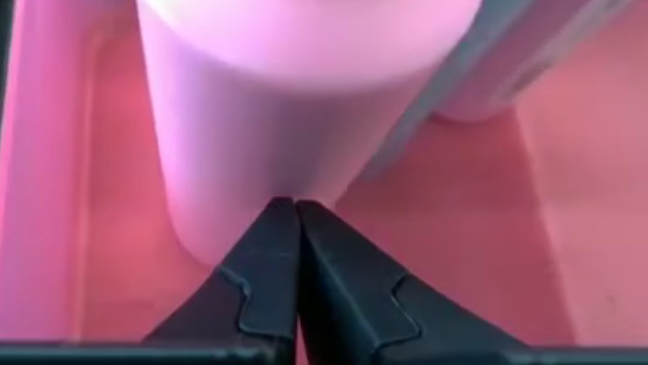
<question>Is the surface at x=530, y=18 farther from the camera than the pink tray at x=584, y=219?
[A] Yes
[B] No</question>
<answer>[B] No</answer>
<question>Which one is closer to the lens, the surface at x=433, y=299 or the surface at x=153, y=176, in this image?
[A] the surface at x=153, y=176
[B] the surface at x=433, y=299</question>
<answer>[B] the surface at x=433, y=299</answer>
<question>Estimate how far from the lens the surface at x=108, y=188 is.
[A] 30 cm
[B] 19 cm
[C] 12 cm
[D] 8 cm</question>
<answer>[B] 19 cm</answer>
<question>Need to know how much deeper the surface at x=624, y=336 is than the surface at x=174, y=47.
[A] 6 cm
[B] 3 cm
[C] 12 cm</question>
<answer>[C] 12 cm</answer>
<question>If you measured straight from the surface at x=134, y=178 to the pink tray at x=584, y=219 with a ruler, what would you get?
[A] 24 cm
[B] 37 cm
[C] 56 cm
[D] 16 cm</question>
<answer>[D] 16 cm</answer>
